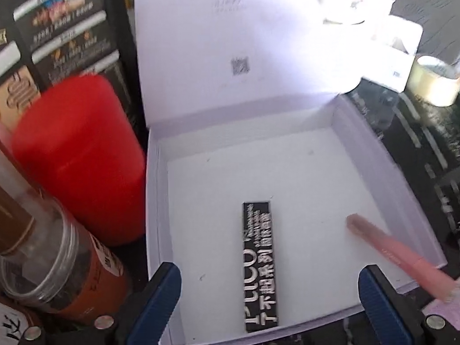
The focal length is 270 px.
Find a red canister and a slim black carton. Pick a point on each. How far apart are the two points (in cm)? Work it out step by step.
Red canister: at (77, 155), depth ≈ 15.5 cm
Slim black carton: at (262, 265), depth ≈ 21.9 cm
Gap across the image ≈ 15.5 cm
Depth gap = 21.9 - 15.5 = 6.4 cm
Total distance = √(gap across the image² + depth gap²) = √(15.5² + 6.4²) = 16.8 cm
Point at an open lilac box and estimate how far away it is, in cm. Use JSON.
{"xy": [393, 176], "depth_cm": 23.3}
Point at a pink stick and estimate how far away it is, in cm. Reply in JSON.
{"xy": [396, 252], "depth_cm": 18.8}
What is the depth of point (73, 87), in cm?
16.5
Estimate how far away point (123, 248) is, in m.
0.25
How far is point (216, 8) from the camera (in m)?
0.26
